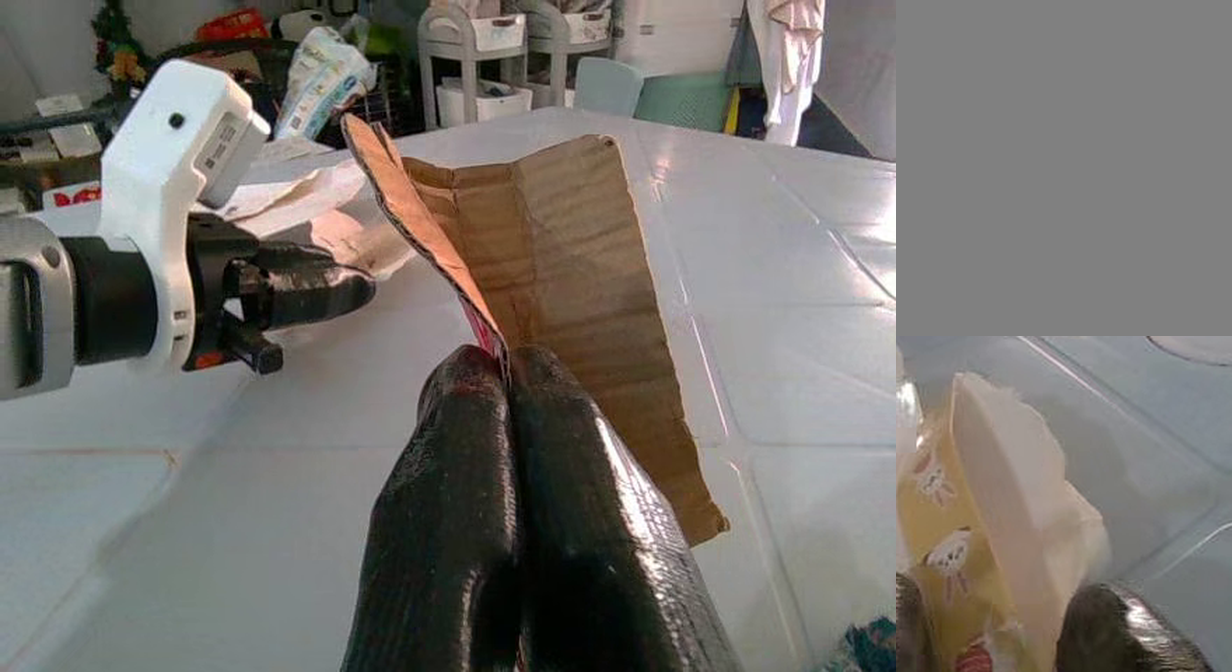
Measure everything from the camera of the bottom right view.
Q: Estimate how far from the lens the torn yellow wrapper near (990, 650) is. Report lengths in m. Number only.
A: 0.095
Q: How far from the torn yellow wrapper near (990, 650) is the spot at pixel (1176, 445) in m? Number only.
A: 0.108
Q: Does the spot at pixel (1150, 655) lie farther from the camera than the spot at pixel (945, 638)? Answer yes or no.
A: No.
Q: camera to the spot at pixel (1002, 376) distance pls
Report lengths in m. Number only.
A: 0.213
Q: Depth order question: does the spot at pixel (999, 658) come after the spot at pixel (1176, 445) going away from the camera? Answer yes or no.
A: No.
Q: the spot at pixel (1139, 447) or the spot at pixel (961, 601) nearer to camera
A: spot at pixel (961, 601)
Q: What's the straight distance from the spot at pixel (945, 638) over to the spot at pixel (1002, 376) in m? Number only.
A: 0.131
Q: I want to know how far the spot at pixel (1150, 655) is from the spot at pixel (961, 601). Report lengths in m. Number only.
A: 0.036
